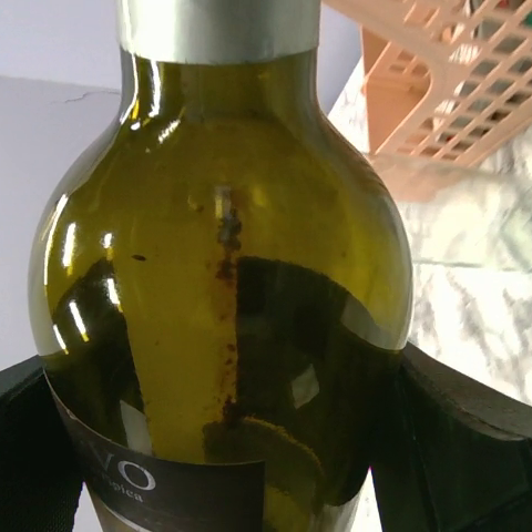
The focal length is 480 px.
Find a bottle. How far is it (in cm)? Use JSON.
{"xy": [221, 265], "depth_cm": 6.7}
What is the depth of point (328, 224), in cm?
7.1
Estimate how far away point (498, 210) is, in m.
0.325
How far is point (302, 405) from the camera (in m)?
0.077
